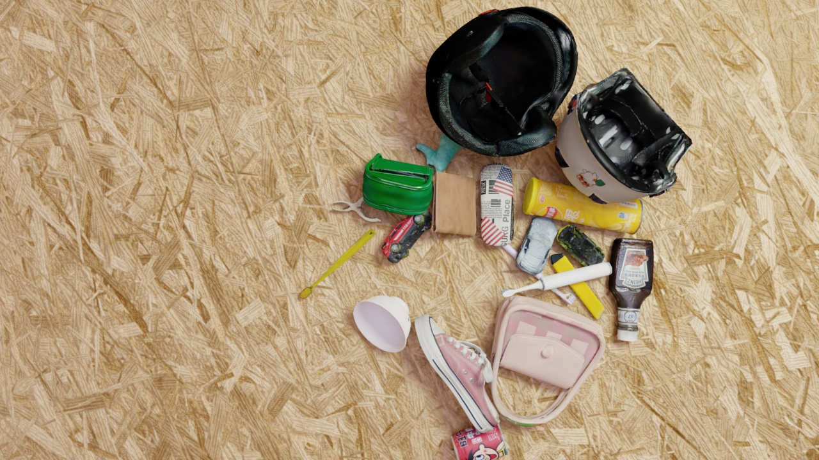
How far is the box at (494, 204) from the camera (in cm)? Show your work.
Edges: (496, 163), (496, 246)
True size ≈ 15.9 cm
Size in pixels = 246 - 163 = 83 px
Focal length ≈ 590 px
Depth = focal length · true size / size in pixels = 590 · 15.9 / 83 = 113.0 cm
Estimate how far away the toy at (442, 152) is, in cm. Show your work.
Edges: (417, 143), (447, 167)
True size ≈ 7.4 cm
Size in pixels = √((447 - 417)² + (167 - 143)²) = 38 px
Depth = focal length · true size / size in pixels = 590 · 7.4 / 38 = 114.9 cm
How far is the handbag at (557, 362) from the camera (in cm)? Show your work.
Edges: (531, 297), (531, 425)
True size ≈ 24.1 cm
Size in pixels = 425 - 297 = 128 px
Depth = focal length · true size / size in pixels = 590 · 24.1 / 128 = 111.1 cm
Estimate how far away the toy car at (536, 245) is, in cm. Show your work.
Edges: (546, 217), (525, 272)
True size ≈ 11.2 cm
Size in pixels = √((546 - 525)² + (272 - 217)²) = 59 px
Depth = focal length · true size / size in pixels = 590 · 11.2 / 59 = 112.0 cm
